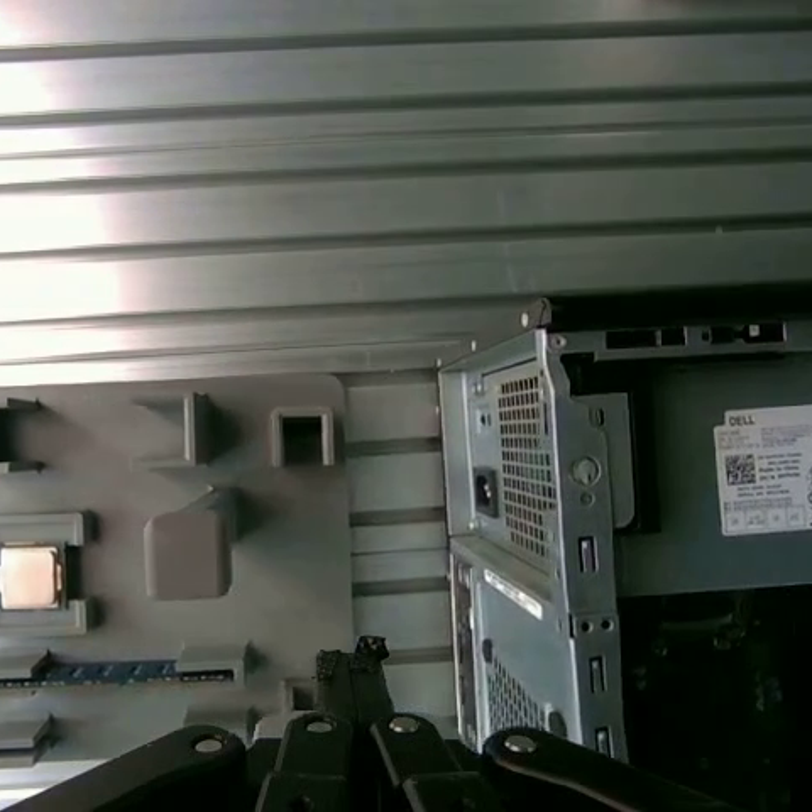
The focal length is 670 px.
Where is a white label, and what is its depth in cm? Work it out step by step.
Location: (780, 457)
Edges: (781, 409), (790, 530)
Apparent size = sqrt((790 - 781)^2 + (530 - 409)^2) = 121 px
Physical size ≈ 4.2 cm
Depth = focal length * physical size / apparent size = 670 * 4.2 / 121 = 23.3 cm
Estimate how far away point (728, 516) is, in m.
0.227
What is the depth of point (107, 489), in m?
0.374
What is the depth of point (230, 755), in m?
0.105
